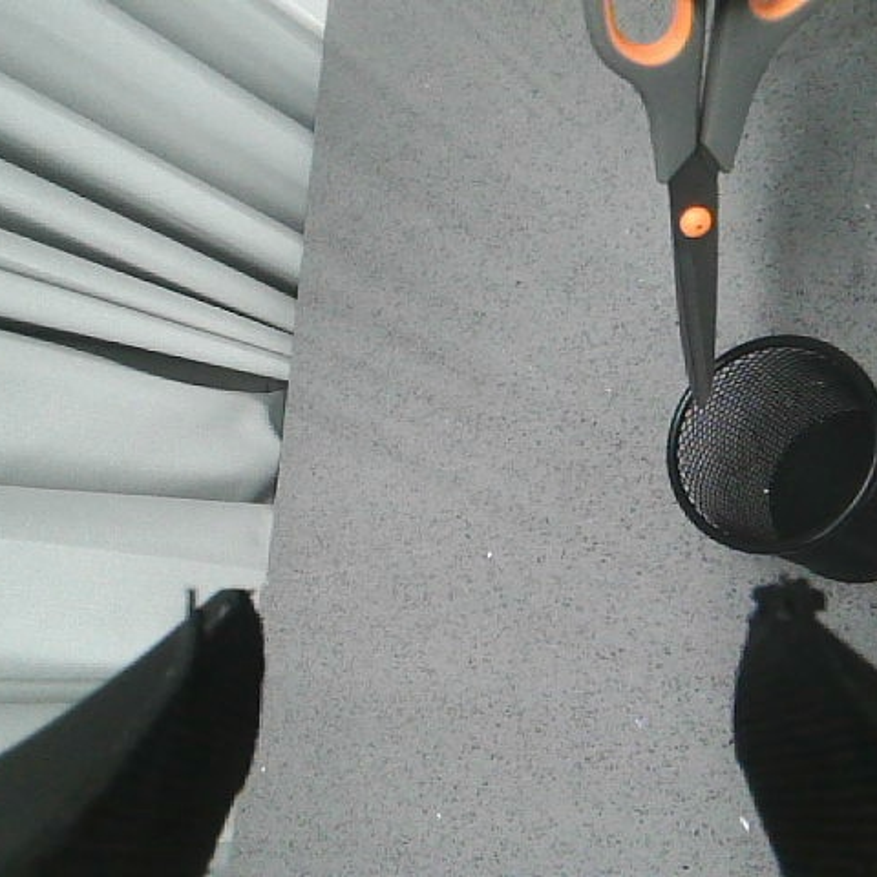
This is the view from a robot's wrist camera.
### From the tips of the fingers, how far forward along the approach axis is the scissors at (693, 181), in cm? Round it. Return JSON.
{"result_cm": 19}

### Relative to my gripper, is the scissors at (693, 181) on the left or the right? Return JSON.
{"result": "right"}

